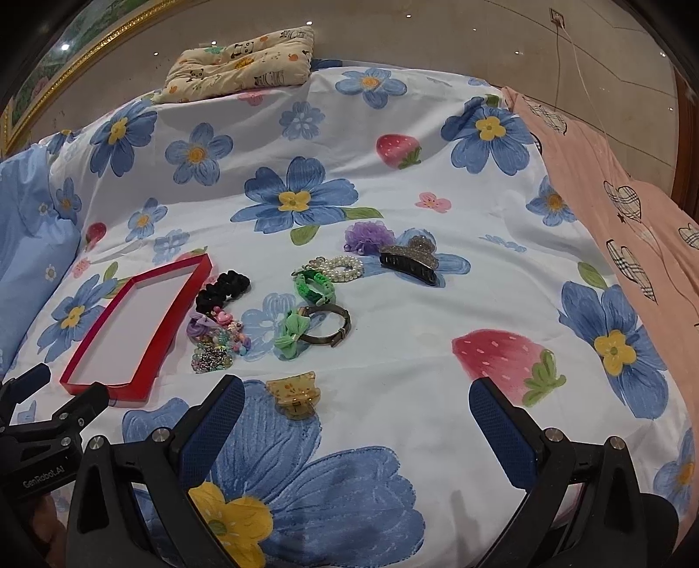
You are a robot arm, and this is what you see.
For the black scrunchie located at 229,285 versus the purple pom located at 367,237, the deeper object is the purple pom.
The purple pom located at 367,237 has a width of 7.7cm.
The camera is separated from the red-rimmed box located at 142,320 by 33.2cm.
